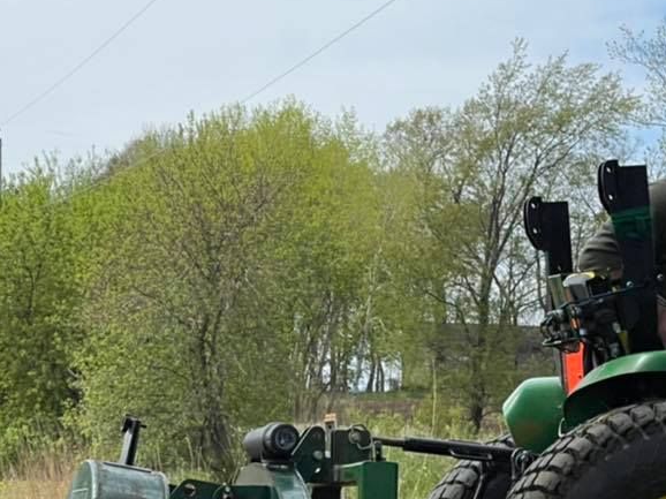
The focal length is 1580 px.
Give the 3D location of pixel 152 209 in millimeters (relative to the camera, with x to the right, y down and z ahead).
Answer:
(-3217, -712, 28701)

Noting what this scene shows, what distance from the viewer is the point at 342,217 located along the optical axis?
1375 inches

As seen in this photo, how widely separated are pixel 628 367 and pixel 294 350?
79.9 feet

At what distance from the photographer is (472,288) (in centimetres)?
3941

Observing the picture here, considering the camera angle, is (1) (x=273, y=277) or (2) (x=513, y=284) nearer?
(1) (x=273, y=277)

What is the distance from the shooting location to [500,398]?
39171 millimetres

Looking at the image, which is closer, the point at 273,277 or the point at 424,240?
the point at 273,277

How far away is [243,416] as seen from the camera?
27.9 meters

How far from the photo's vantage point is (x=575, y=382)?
5312mm

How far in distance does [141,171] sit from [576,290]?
2661cm

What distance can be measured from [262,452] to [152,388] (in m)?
23.1

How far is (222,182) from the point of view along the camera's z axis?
1125 inches

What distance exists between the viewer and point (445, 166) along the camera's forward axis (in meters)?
40.1

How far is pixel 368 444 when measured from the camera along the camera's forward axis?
202 inches

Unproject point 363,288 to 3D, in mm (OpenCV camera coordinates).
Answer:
(666, 851, 34253)

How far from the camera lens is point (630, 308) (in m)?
5.08

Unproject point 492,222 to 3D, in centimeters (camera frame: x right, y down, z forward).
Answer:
(398, -66, 3931)

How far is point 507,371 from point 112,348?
12887mm

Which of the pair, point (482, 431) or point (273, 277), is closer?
point (273, 277)

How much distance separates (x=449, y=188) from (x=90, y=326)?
12.7 m

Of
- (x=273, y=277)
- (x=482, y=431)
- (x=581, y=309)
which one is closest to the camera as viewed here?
(x=581, y=309)

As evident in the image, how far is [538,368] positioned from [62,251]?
1110 centimetres

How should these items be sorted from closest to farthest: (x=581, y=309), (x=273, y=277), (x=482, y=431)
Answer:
(x=581, y=309) < (x=273, y=277) < (x=482, y=431)
